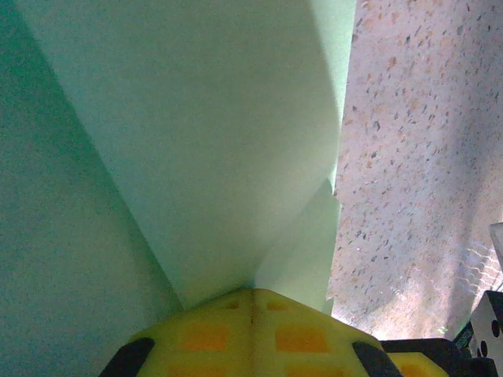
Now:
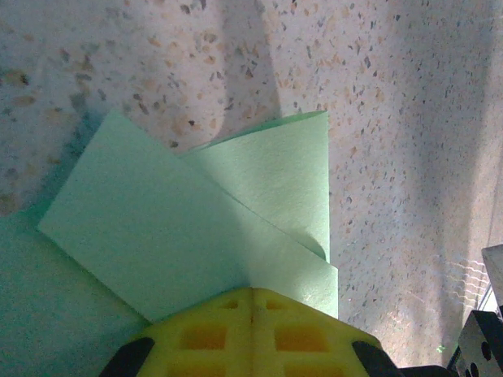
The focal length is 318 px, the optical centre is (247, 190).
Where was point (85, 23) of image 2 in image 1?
out of view
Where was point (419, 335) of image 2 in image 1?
[425, 309]
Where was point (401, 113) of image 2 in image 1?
[458, 32]
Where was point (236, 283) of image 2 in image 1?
moved
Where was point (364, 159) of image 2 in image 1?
[403, 79]
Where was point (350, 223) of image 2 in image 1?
[373, 156]
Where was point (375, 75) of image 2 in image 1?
out of view
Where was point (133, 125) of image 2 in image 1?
moved
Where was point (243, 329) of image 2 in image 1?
on the gripper
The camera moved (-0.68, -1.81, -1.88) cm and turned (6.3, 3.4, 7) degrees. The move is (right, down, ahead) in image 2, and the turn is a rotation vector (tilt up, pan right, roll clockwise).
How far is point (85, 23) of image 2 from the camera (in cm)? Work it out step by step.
Match in image 1: out of view, so can't triangulate
Depth by eye: about 5.2 cm
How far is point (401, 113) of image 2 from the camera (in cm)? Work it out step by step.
Match in image 1: (458, 32)
Lens distortion: small
Corrected for the turn = (458, 32) rotated by (-6.3, -3.4, -7) degrees = (406, 57)
Parallax in y = 57 - 113 = -56 px
Pixels from centre = 57 - 190 = -133 px
Depth = (focal length * move down - pixels from centre * move ahead) / parallax = (318 * (-1.81) - (-133) * (-1.88)) / (-56) = (-575.58 - 250.04) / (-56) = -825.62 / (-56) = 14.7 cm
